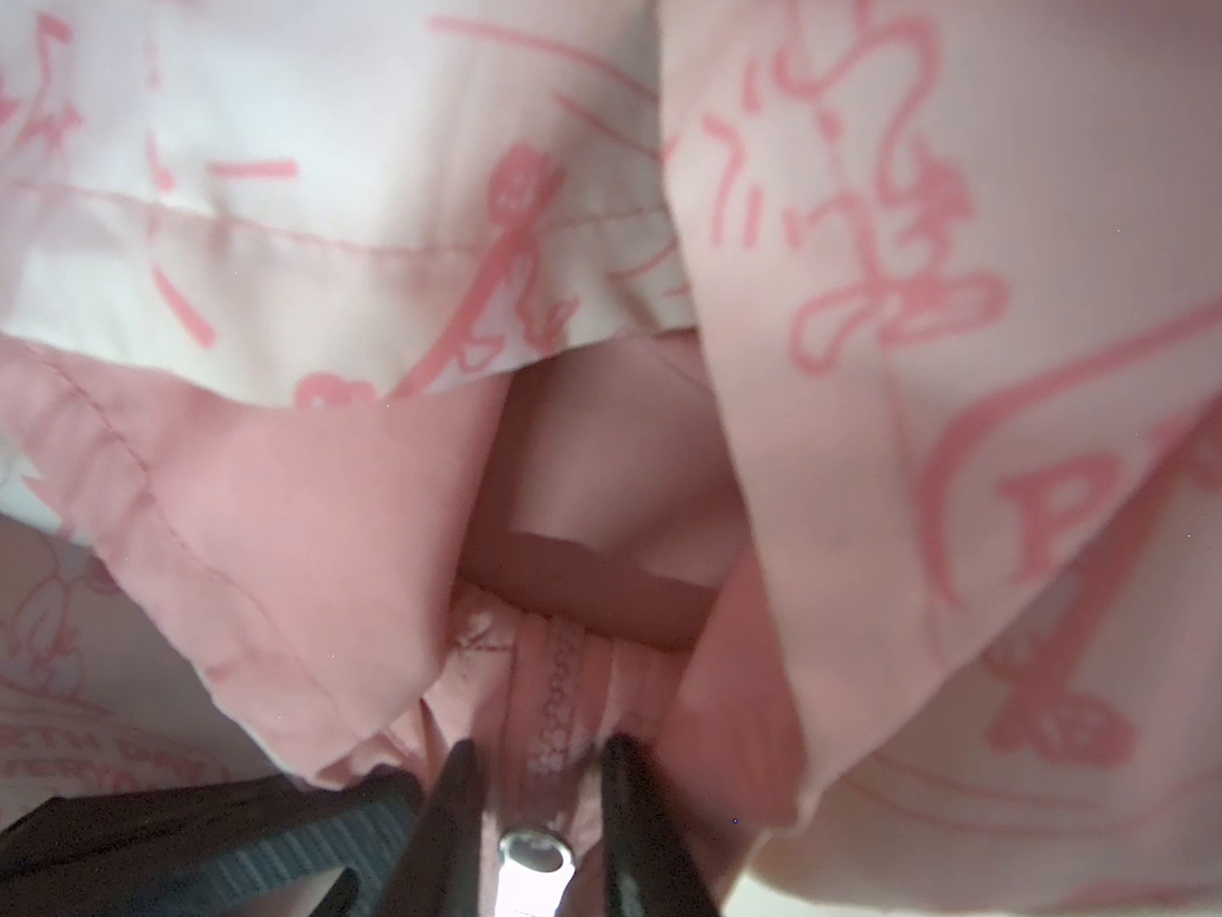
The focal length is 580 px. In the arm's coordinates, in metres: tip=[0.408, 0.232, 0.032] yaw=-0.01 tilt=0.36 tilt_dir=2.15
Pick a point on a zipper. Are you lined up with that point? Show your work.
Zipper: at (538, 861)
Going straight down, the gripper lands at: (542, 775)
Gap right in the picture ≈ 0.000 m
Gap up in the picture ≈ -0.013 m
Picture right, in the arm's axes = (cos(yaw), sin(yaw)) = (cos(-0.01), sin(-0.01)) = (1.000, -0.010)
Picture up, in the arm's axes = (-sin(yaw), cos(yaw)) = (0.010, 1.000)
Move = gap right · picture right + gap up · picture up = 0.000 · (1.000, -0.010) + (-0.013) · (0.010, 1.000) = (0.000, -0.013) m
Goal = tip + move = (0.408, 0.232) + (0.000, -0.013) = (0.408, 0.219) m
Distance to move = √(0.000² + (-0.013)²) = 0.013 m
Lined up (within 0.02 m)? 0.013 < 0.02, so yes
